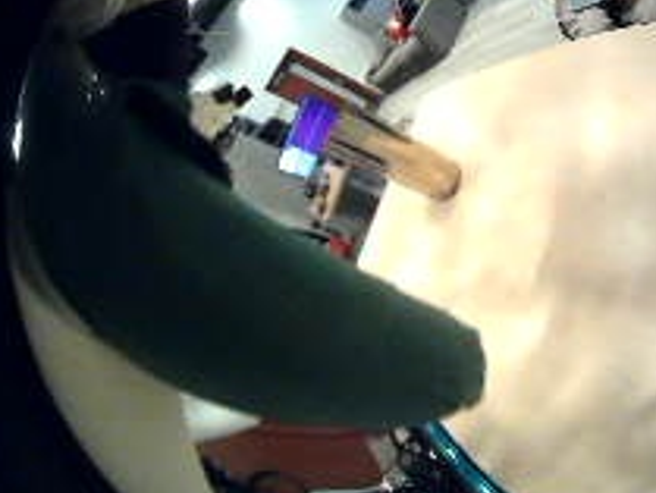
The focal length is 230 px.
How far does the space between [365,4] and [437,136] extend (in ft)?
14.039

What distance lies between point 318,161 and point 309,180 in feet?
0.744

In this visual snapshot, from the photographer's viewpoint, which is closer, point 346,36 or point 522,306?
point 522,306

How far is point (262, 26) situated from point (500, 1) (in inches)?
146.16

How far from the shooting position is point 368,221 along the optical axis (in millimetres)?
2617

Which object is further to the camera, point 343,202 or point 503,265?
point 343,202

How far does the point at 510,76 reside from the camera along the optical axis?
0.312 m

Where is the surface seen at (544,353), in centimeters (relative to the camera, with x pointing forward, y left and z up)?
(20.0, -24.5, -15.3)

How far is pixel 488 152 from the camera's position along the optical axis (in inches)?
13.93

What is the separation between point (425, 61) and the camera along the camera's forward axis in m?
2.228

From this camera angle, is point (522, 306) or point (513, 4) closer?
point (522, 306)

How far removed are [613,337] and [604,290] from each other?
0.186 feet

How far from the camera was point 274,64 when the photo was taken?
133.14 inches

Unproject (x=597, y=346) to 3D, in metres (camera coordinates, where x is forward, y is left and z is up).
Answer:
(0.135, -0.266, -0.135)

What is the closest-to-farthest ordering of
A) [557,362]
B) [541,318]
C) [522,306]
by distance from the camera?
[557,362] < [541,318] < [522,306]

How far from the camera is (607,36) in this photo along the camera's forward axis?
84mm

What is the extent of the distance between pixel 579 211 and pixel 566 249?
0.177 ft

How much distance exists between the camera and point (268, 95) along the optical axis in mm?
3575

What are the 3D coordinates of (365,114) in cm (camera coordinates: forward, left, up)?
(36.6, -5.1, 22.4)

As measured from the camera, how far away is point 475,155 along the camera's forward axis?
38.8cm

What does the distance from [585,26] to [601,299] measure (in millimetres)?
779

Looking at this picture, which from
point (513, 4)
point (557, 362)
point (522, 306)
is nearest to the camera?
point (557, 362)

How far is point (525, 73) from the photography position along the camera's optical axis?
270mm
